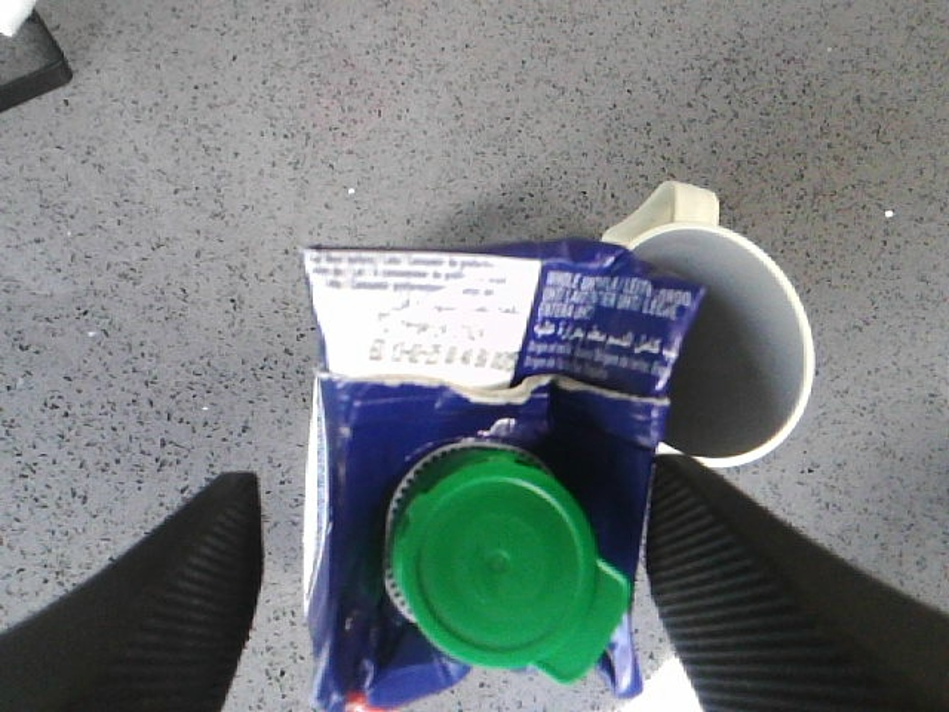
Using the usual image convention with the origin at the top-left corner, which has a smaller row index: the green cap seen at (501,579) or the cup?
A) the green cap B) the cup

B) the cup

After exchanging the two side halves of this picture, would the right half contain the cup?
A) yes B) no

B) no

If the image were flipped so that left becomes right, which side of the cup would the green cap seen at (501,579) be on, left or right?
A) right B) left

A) right

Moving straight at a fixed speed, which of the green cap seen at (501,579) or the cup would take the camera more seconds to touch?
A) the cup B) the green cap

A) the cup

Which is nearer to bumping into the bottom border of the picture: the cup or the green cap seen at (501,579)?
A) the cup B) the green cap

B) the green cap

